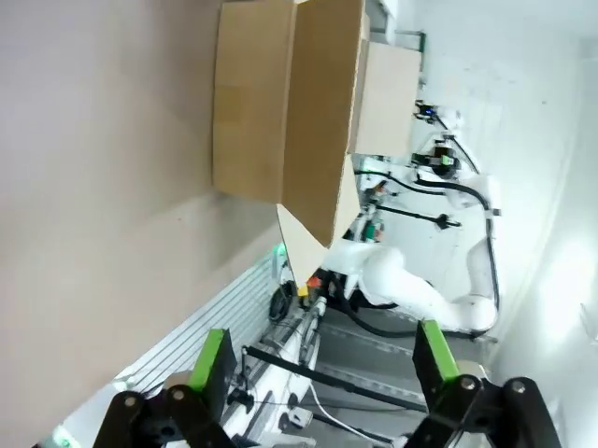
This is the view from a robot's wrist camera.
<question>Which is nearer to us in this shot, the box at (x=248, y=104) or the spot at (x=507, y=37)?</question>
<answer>The box at (x=248, y=104).</answer>
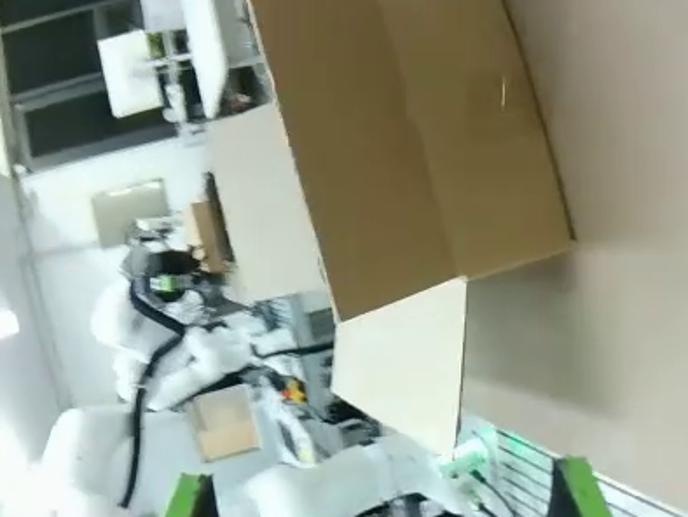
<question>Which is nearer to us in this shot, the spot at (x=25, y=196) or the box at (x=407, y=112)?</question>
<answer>The box at (x=407, y=112).</answer>
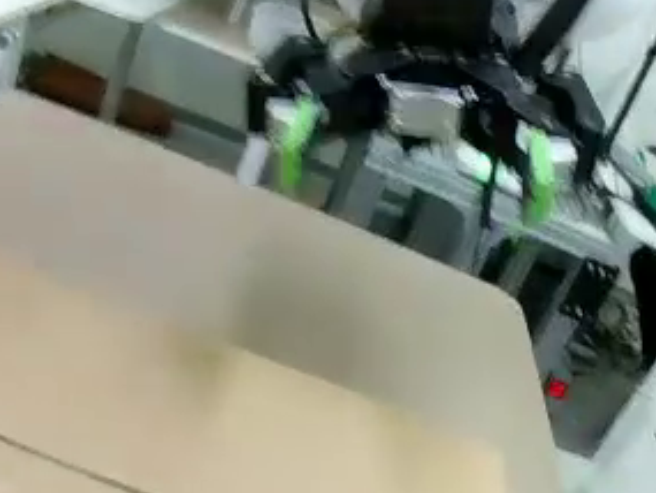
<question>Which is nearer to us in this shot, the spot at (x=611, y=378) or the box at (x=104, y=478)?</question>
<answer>The box at (x=104, y=478).</answer>
